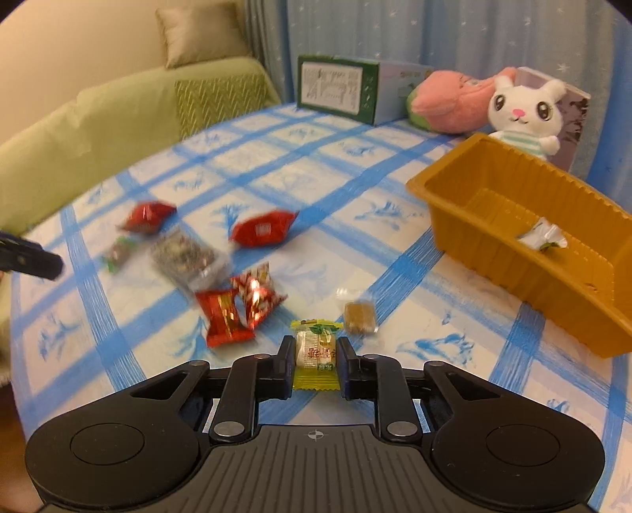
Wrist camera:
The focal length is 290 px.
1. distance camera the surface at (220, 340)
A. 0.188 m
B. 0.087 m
A
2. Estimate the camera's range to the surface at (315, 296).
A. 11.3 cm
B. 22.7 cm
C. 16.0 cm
B
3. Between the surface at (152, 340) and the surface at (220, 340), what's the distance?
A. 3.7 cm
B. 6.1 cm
B
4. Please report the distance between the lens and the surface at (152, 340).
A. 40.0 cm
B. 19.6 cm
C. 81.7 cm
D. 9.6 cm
B
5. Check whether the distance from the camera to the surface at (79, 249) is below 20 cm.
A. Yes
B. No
B
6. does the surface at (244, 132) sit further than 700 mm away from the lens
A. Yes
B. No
B
